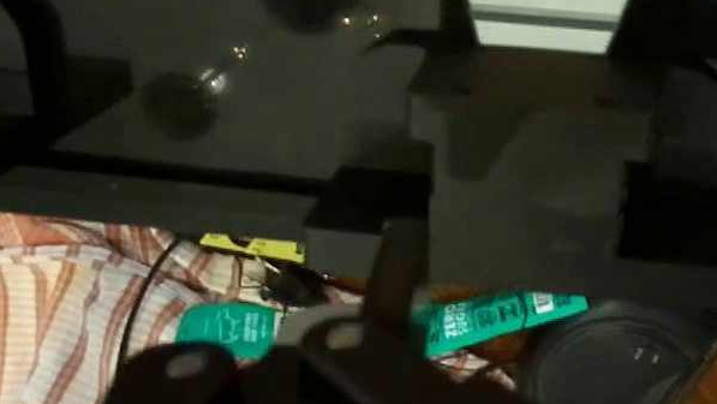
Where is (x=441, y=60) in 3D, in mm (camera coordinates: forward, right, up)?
(208, 20, 34)

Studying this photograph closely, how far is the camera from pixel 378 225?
0.21 m

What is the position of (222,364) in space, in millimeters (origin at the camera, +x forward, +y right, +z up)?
(112, -16, -20)

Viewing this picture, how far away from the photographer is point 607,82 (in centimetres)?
19.4

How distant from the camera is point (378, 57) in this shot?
0.735ft

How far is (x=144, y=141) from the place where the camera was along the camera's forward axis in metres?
0.26

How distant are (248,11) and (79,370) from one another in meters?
0.42

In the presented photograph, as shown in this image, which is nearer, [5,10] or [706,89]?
[706,89]

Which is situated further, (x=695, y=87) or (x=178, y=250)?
(x=178, y=250)

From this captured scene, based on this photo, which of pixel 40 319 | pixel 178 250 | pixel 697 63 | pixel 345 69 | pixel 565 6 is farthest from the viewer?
pixel 40 319

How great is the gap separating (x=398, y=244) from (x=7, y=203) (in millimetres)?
167

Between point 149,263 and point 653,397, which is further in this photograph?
point 149,263

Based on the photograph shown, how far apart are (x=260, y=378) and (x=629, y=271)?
0.333 feet

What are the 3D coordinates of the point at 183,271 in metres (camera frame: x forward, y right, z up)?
(0.581, -0.108, -0.043)

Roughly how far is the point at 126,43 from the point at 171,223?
5.1cm

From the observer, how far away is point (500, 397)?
0.10 metres

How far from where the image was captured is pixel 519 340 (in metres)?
0.56

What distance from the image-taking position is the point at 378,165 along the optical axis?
0.24 meters

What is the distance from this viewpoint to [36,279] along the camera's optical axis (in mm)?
620

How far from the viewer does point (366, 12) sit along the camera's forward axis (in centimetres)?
22.7

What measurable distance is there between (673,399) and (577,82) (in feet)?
1.27

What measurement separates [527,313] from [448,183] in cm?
36.1

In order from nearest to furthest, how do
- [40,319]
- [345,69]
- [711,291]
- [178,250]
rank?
[711,291] < [345,69] < [178,250] < [40,319]
